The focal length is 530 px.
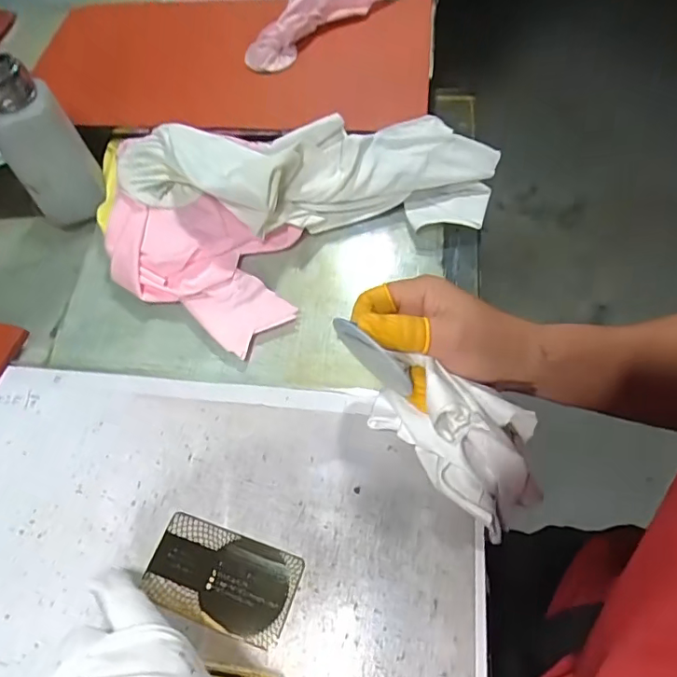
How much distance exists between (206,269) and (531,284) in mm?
1116

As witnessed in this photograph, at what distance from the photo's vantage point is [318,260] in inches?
16.83

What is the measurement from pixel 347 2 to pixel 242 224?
0.941ft

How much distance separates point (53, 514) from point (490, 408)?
0.896 ft

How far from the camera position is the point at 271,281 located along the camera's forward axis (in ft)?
1.38

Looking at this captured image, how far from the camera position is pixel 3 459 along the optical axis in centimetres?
35.0

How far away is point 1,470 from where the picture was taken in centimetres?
34.6

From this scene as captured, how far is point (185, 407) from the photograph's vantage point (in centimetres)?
35.9

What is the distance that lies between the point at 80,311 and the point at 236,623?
268mm

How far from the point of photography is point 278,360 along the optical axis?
379 millimetres

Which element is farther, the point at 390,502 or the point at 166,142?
the point at 166,142

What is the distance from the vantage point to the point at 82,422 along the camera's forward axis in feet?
1.18

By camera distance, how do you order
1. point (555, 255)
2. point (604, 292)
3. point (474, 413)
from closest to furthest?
point (474, 413), point (604, 292), point (555, 255)

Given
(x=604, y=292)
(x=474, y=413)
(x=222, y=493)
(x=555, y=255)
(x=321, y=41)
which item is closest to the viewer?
(x=474, y=413)

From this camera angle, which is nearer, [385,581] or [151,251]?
[385,581]

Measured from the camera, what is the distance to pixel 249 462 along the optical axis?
335 mm

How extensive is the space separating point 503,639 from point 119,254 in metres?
0.41

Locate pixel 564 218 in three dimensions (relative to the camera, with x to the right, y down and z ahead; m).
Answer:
(0.611, -0.324, 1.425)

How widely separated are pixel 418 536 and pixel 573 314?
42.28 inches

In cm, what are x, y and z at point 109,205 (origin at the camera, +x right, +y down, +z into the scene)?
(-19.2, -11.2, 44.2)

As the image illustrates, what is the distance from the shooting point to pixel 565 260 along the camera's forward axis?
1.56 m

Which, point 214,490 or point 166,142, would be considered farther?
point 166,142

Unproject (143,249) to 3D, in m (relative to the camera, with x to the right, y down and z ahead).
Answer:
(-0.154, -0.070, 0.417)
